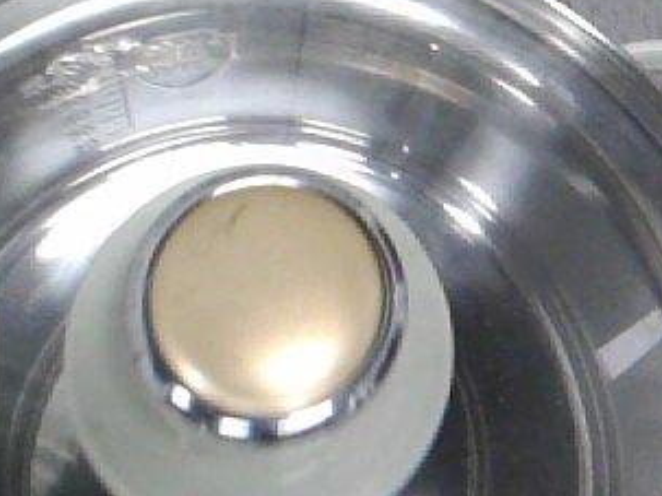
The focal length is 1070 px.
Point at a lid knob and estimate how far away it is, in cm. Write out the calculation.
Position in the image: (265, 313)
Edge pixels: (261, 182), (271, 433)
Apparent span = √((271 - 261)² + (433 - 182)²) = 251 px
Actual span ≈ 3.9 cm
Depth = focal length × actual span / apparent span = 1070 × 3.9 / 251 = 16.6 cm
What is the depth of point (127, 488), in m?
0.18
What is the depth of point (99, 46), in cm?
26.5
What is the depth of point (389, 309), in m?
0.17
